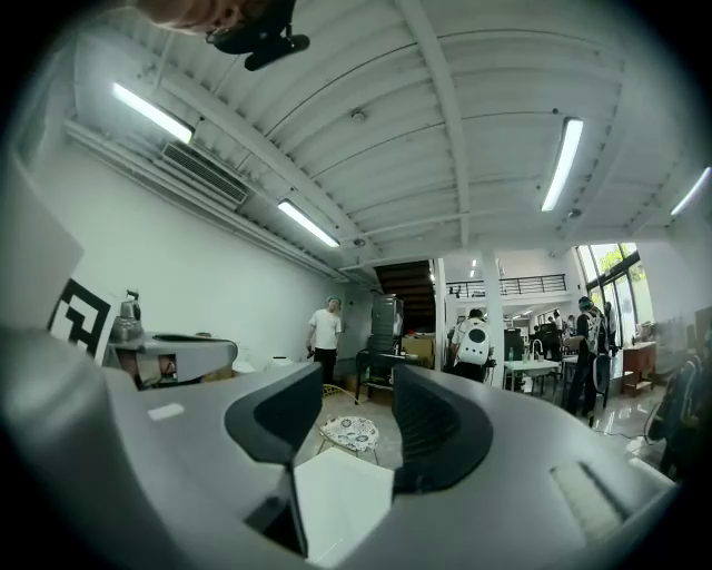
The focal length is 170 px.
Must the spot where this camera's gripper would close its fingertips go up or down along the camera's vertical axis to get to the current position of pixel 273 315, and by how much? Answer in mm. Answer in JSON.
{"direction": "down", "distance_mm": 595}

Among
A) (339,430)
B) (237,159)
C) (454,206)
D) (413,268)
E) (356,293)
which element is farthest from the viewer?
(356,293)

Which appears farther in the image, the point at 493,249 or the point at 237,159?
the point at 493,249

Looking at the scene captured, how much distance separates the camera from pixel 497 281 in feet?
7.097

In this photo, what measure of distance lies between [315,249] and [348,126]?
8.604ft

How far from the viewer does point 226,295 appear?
2.236 meters

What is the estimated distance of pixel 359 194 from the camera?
2.007 metres

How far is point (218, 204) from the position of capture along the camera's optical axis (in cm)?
185.1

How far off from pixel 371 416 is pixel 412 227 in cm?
282.3

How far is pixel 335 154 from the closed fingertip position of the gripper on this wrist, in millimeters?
1939

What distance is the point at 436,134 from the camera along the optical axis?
114.0 cm

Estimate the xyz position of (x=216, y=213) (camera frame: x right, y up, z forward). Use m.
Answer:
(-2.096, 0.985, 1.904)

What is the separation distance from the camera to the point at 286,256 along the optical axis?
309.0cm

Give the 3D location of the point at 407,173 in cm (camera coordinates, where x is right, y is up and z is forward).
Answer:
(51.6, 117.9, 162.2)

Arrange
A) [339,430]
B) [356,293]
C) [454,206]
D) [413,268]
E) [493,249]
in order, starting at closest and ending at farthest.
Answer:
[339,430]
[454,206]
[493,249]
[413,268]
[356,293]

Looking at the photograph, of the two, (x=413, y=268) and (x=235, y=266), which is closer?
(x=235, y=266)

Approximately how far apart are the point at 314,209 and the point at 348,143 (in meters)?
1.171

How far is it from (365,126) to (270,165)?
100.9 cm

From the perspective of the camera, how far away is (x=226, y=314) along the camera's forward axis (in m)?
2.197

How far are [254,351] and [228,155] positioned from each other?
289.2 centimetres

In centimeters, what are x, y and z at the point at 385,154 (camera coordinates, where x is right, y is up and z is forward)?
(24.8, 126.2, 143.5)

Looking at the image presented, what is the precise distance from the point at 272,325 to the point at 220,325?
911 mm

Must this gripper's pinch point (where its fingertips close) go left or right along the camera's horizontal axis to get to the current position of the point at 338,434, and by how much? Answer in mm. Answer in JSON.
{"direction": "left", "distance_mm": 131}

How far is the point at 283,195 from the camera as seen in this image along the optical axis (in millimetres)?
2059

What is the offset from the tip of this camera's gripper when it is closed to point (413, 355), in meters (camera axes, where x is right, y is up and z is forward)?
(0.819, -1.100, 2.295)

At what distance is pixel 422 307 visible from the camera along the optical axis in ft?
12.525

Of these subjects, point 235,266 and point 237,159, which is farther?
point 235,266
